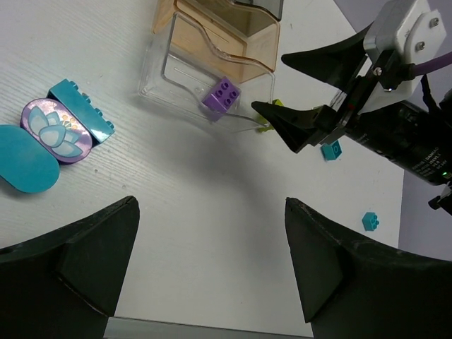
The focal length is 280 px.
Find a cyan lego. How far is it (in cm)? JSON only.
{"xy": [65, 92], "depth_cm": 25.1}
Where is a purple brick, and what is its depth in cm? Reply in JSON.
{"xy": [224, 93], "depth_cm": 38.2}
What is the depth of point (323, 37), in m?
0.59
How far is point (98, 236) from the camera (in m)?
0.10
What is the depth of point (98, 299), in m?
0.10
